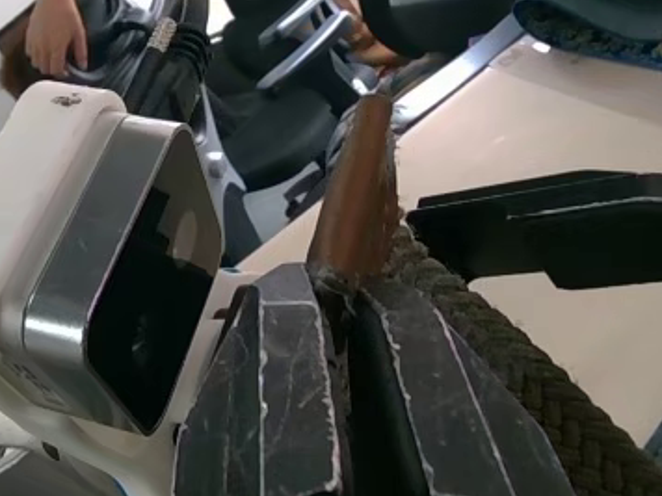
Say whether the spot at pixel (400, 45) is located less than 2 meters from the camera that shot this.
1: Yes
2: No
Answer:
1
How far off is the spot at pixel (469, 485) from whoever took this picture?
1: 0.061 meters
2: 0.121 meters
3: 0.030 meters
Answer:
1
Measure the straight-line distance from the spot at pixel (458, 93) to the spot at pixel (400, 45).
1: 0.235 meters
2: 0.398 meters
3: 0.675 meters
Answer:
3
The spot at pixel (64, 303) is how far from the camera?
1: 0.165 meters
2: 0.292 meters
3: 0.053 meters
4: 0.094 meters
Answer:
4
